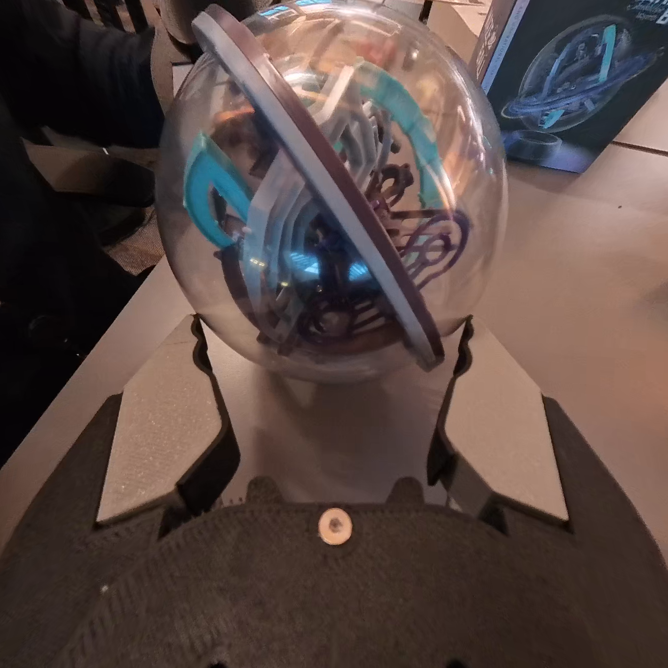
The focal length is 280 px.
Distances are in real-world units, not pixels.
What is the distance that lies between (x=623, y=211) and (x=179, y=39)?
0.474 m

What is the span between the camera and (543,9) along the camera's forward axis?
0.859ft

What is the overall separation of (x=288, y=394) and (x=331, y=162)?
15.8cm

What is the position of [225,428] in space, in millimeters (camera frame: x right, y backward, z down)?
(-28, -72, 24)

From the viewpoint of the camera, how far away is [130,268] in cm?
117.0

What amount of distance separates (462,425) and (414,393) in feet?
0.453

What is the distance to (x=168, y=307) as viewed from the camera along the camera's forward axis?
0.747 feet

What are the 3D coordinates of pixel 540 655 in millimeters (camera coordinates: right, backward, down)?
(27, -37, 43)

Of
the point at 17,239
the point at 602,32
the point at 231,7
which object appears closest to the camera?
the point at 231,7

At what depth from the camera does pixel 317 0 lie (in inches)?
3.78

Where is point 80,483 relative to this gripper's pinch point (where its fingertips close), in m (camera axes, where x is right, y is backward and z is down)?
(-0.054, 0.093, 0.046)

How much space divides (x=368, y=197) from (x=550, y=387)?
222 mm

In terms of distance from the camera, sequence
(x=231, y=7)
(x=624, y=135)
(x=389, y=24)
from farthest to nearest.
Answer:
1. (x=624, y=135)
2. (x=231, y=7)
3. (x=389, y=24)

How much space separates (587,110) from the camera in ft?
1.032

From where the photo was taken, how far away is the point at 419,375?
0.214 meters

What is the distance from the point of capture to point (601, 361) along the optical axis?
0.233m

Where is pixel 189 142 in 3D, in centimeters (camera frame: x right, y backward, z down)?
(-4.7, -9.1, -6.2)

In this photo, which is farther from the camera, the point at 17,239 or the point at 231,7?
the point at 17,239

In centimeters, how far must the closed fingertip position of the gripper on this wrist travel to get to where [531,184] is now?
36.2

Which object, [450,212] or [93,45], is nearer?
[450,212]

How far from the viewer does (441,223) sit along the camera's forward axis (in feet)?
0.304

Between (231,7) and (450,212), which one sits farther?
(231,7)

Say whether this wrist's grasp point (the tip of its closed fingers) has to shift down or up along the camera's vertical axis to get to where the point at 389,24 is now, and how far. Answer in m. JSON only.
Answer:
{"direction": "up", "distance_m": 0.090}

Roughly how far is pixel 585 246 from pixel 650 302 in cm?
8.0

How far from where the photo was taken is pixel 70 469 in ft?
0.204

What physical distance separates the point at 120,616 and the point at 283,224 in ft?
0.289

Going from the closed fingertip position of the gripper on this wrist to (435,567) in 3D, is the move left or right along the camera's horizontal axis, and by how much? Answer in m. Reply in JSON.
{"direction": "right", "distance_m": 0.017}
